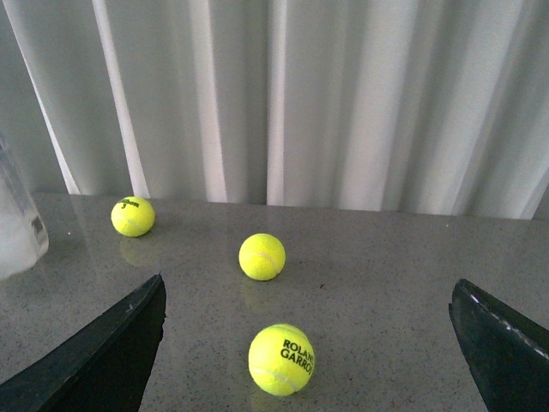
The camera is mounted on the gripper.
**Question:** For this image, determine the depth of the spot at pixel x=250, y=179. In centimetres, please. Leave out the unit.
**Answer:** 70.6

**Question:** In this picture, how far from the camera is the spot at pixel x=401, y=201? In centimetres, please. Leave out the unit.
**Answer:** 73.4

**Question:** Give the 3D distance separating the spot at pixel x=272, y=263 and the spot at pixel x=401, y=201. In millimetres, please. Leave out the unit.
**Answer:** 390

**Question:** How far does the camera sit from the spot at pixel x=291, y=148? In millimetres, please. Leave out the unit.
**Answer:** 632

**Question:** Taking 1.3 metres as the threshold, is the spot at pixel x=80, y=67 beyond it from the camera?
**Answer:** no

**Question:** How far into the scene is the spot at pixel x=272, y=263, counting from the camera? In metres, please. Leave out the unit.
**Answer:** 0.474

